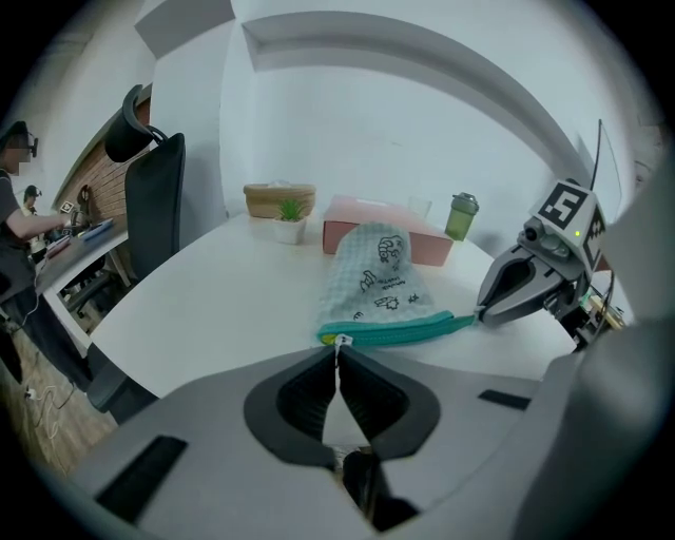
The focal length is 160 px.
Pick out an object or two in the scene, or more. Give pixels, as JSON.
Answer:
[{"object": "tan box", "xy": [281, 199]}]

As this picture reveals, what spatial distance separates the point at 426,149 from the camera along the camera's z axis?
1.637 feet

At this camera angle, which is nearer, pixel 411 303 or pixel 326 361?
pixel 326 361

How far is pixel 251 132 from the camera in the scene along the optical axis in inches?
18.83

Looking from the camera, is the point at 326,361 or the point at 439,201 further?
the point at 439,201

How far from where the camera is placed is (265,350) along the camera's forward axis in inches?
4.80

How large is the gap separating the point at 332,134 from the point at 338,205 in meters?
0.385

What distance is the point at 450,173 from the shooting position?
53.9cm

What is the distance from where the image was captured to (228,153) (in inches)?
16.09

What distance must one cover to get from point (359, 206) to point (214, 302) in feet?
1.161

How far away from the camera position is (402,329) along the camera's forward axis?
0.132 meters

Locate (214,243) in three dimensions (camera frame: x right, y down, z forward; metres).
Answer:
(-0.253, -0.056, 0.282)

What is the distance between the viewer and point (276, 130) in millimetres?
483

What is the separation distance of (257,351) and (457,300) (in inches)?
10.39

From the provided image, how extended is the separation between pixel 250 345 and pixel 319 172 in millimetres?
644

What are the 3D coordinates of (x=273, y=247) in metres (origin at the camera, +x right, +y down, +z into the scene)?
(-0.117, -0.042, 0.285)

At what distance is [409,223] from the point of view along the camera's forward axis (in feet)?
0.982

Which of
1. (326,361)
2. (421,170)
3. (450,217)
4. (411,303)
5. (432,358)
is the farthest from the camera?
(421,170)
